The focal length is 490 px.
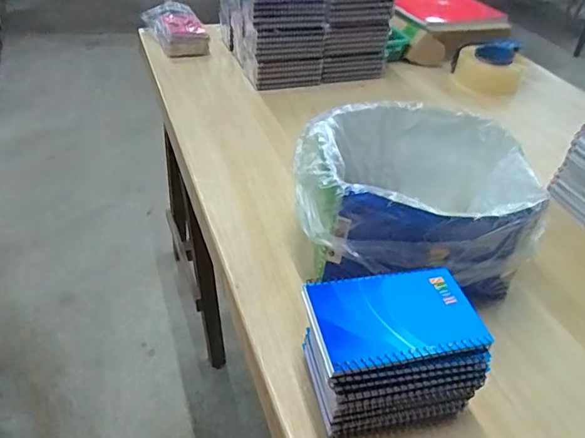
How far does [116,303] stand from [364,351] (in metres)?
1.523

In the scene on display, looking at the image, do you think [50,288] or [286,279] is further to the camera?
[50,288]

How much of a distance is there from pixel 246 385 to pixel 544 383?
110.2cm

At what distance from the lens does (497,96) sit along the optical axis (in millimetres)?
1057

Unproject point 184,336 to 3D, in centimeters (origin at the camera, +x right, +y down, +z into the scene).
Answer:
(-35.2, 38.5, 159.6)

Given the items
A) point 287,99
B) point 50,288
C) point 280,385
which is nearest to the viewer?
point 280,385

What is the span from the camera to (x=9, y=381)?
1.455 metres

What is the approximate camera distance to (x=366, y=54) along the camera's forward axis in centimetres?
99.7

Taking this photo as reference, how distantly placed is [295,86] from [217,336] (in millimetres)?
844

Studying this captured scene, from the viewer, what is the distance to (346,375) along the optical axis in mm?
357

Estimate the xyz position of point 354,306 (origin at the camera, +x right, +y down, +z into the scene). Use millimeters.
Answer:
(50, 71, 393)

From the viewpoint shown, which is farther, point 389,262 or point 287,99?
point 287,99

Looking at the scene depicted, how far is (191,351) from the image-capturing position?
5.109 ft

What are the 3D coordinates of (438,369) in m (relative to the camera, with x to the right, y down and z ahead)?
(0.112, 0.116, 0.377)

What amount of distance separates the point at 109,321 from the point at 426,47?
1.297 metres

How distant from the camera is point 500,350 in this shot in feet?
1.572

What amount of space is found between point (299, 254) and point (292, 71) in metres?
0.509

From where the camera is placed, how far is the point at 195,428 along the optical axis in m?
1.358

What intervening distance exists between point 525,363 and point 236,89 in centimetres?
72.1

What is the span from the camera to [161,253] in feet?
6.198

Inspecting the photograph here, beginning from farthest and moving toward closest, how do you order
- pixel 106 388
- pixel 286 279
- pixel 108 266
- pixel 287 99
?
pixel 108 266
pixel 106 388
pixel 287 99
pixel 286 279

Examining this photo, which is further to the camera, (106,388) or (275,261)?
(106,388)

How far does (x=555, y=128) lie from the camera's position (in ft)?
3.297
